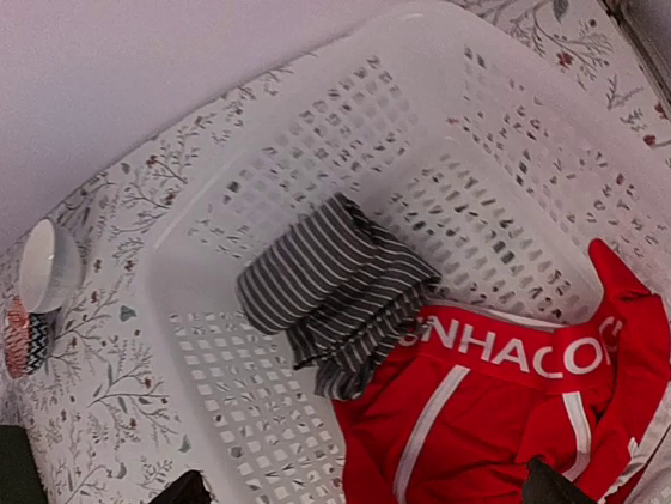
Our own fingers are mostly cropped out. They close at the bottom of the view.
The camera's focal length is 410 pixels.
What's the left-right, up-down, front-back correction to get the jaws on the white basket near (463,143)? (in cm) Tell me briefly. Estimate: 7.1 cm right, 6.3 cm up and 22.2 cm forward.
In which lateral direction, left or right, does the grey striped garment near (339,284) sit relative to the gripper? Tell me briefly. Hmm, left.
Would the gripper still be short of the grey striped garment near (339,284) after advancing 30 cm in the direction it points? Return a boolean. false
